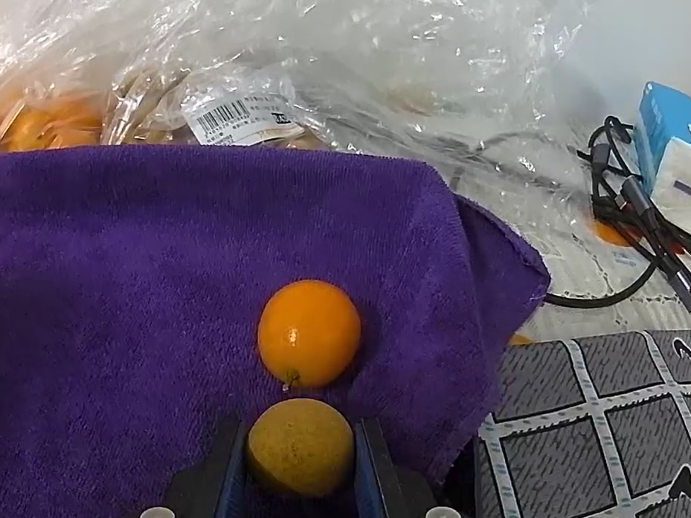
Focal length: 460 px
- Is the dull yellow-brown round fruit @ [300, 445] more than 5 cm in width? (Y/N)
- N.
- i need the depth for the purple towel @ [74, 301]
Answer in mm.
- Approx. 169 mm.
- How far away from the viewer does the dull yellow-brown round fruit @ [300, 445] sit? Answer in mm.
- Approx. 104 mm.
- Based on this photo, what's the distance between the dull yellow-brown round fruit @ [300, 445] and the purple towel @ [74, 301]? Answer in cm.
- Approx. 12 cm.
